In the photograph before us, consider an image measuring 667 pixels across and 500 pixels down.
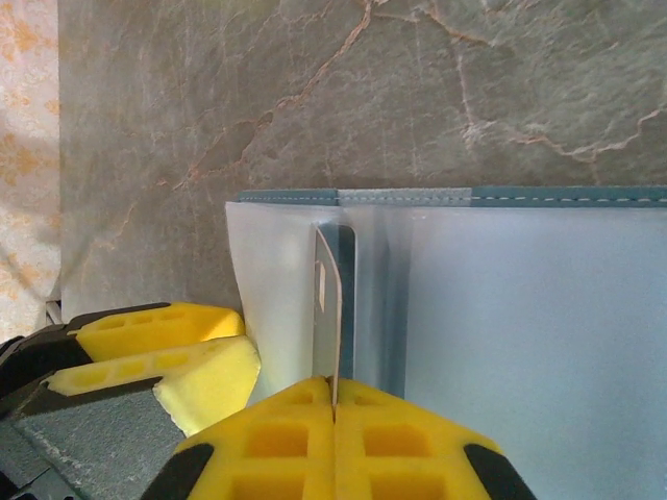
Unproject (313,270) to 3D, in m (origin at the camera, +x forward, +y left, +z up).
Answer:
(0.127, 0.008, -0.007)

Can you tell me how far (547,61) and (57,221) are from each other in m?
0.596

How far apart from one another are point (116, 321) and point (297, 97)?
0.377ft

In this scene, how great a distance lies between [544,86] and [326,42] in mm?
74

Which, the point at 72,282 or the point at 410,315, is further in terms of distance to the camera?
the point at 72,282

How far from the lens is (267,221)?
0.146 m

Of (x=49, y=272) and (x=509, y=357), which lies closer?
(x=509, y=357)

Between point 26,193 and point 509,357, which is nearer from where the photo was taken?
point 509,357

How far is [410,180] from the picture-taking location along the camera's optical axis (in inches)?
4.36

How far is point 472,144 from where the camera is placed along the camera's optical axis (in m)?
0.097

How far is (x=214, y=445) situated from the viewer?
0.209 feet

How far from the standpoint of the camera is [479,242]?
0.292 ft

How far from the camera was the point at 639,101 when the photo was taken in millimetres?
74

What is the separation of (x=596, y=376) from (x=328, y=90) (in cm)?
10.7

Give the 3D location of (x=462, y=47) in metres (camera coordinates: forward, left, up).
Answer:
(0.098, -0.030, 0.048)

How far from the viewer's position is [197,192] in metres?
0.203

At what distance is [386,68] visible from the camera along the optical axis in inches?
4.53

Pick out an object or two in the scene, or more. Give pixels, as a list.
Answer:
- dark card (338,302)
